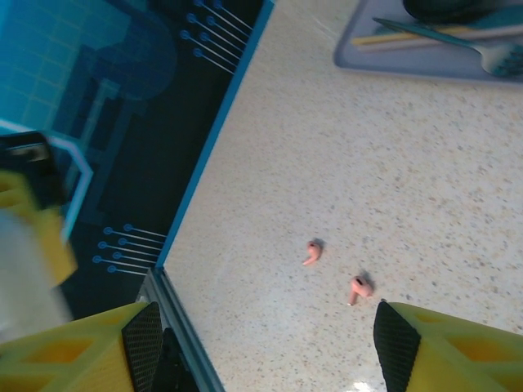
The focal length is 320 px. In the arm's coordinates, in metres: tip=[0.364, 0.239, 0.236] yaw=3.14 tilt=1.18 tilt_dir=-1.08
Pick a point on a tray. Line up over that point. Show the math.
Tray: at (444, 61)
Where the gripper would land: (511, 347)
Gap right in the picture ≈ 0.029 m (measured in the arm's xy plane; from this camera angle, the point appears left of the landing spot)
Gap up in the picture ≈ 0.261 m
Picture right, in the arm's axes = (cos(yaw), sin(yaw)) = (cos(3.14), sin(3.14)) = (-1.000, 0.002)
Picture up, in the arm's axes = (-sin(yaw), cos(yaw)) = (-0.002, -1.000)
Move = gap right × picture right + gap up × picture up = 0.029 × (-1.000, 0.002) + 0.261 × (-0.002, -1.000) = (-0.030, -0.261) m
New position = tip + move = (0.364, 0.239) + (-0.030, -0.261) = (0.334, -0.022) m
Distance to move = √((-0.030)² + (-0.261)²) = 0.263 m
Lined up before moving (within 0.02 m)? 0.263 ≥ 0.02, so no
